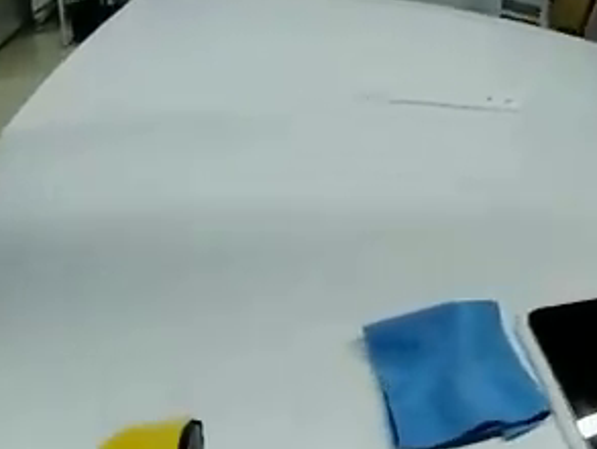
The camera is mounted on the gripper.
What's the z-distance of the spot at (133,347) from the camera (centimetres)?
28.5 centimetres
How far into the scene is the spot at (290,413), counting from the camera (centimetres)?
25.1 centimetres
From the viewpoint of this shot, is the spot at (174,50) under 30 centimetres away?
No
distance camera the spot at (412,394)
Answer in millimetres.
251 millimetres
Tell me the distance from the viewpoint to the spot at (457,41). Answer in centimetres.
82.5 centimetres
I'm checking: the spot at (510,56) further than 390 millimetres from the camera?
Yes
